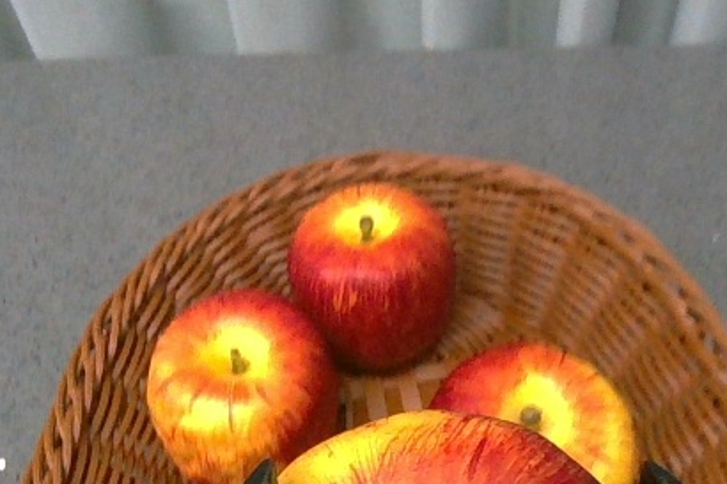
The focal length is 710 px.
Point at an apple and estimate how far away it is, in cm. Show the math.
Pixel: (371, 259)
Edge pixels: (326, 197), (431, 346)
Size in the image = √((431 - 326)² + (346 - 197)²) = 182 px
Real size ≈ 7.5 cm
Depth = focal length · real size / size in the image = 710 · 7.5 / 182 = 29.3 cm
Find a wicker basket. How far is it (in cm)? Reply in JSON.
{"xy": [555, 268], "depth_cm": 30.5}
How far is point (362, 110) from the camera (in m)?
0.472
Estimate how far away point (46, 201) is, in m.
0.432
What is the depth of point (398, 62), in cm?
51.4
